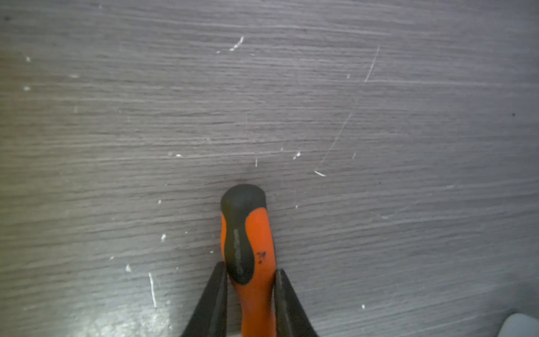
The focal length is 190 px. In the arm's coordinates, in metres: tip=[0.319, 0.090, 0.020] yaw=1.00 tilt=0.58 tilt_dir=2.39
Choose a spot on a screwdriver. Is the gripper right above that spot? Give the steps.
Screwdriver: pixel (250, 239)
Going straight down, the gripper lands at: (259, 275)
Gap right in the picture ≈ -0.006 m
Gap up in the picture ≈ 0.020 m
Picture right, in the arm's axes = (cos(yaw), sin(yaw)) = (cos(1.00), sin(1.00)) = (0.540, 0.841)
Picture up, in the arm's axes = (-sin(yaw), cos(yaw)) = (-0.841, 0.540)
Move = gap right · picture right + gap up · picture up = -0.006 · (0.540, 0.841) + 0.020 · (-0.841, 0.540) = (-0.020, 0.006) m
New position = tip + move = (0.319, 0.090) + (-0.020, 0.006) = (0.299, 0.096) m
Distance to move = √((-0.020)² + 0.006²) = 0.021 m
Lined up (within 0.02 m)? 0.021 ≥ 0.02, so no
